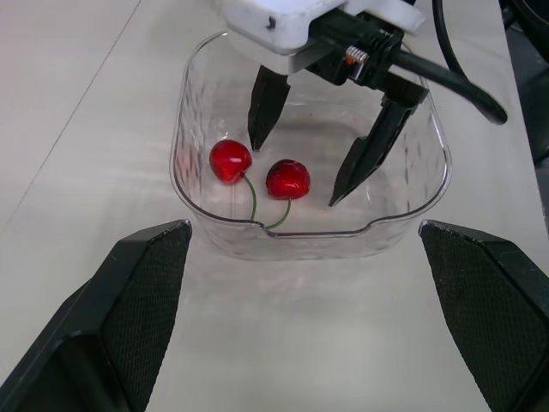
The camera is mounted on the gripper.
Measured across, the red cherry at pixel (229,154) comes to 0.030 m.
The green stem at pixel (286,214) lies at a distance from the bowl at pixel (324,115) of about 0.099 m.
Looking at the bowl at pixel (324,115) and the red cherry at pixel (229,154), what sits nearer the lens is the red cherry.
